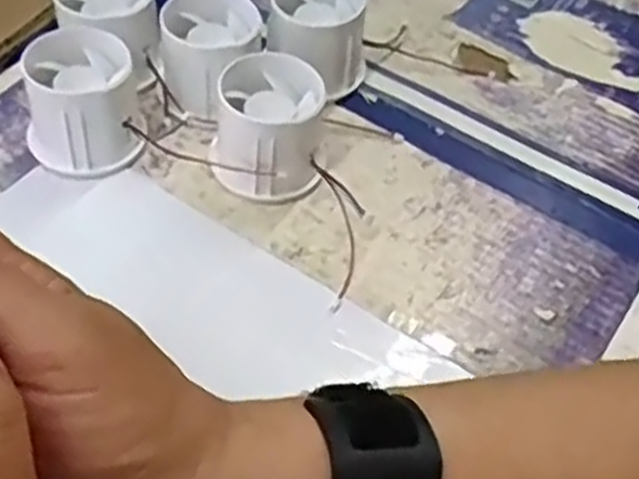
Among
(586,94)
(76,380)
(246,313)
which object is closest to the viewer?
(76,380)

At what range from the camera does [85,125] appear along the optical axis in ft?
1.274

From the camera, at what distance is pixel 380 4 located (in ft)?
1.720

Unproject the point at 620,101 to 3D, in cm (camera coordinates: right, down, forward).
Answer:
(17.3, -8.0, 48.4)

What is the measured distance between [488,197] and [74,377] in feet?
0.892

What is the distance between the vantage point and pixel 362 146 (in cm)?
44.2

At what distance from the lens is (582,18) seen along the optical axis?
536 mm

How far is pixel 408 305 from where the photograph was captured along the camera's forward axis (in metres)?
0.381

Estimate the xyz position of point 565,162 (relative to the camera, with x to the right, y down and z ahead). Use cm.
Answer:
(13.2, -4.1, 44.8)

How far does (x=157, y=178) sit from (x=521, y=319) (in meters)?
0.189

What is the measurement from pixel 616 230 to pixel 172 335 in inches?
8.89

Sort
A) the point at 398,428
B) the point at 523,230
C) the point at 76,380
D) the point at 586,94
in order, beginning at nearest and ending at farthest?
the point at 76,380, the point at 398,428, the point at 523,230, the point at 586,94

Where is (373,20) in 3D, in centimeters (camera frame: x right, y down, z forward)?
(3.3, -13.4, 51.0)

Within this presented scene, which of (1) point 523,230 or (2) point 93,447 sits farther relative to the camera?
(1) point 523,230

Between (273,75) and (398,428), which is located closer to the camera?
(398,428)

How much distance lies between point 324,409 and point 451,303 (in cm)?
14.8

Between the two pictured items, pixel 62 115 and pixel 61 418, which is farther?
pixel 62 115

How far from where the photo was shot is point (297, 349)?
14.34 inches

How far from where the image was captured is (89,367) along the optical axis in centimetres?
20.3

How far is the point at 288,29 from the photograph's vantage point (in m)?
0.432

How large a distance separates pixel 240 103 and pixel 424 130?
10.7 centimetres

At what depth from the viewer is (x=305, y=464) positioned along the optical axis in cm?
23.5

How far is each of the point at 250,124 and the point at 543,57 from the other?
0.708 feet
